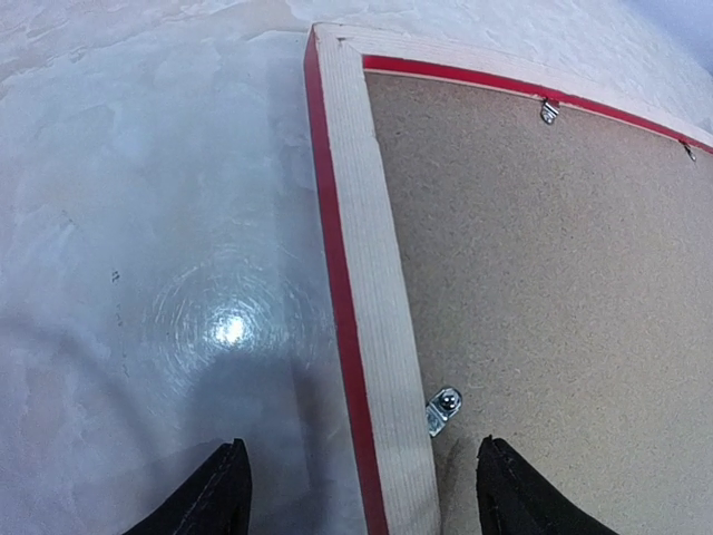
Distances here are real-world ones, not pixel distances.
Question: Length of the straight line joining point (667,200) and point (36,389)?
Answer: Best guess: 11.9 in.

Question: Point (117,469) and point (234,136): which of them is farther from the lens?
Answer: That's point (234,136).

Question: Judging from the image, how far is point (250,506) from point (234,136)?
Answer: Best guess: 4.5 in.

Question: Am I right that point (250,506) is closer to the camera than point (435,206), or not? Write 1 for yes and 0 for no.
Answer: 1

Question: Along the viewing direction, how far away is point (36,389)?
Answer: It's 3.3 in away.

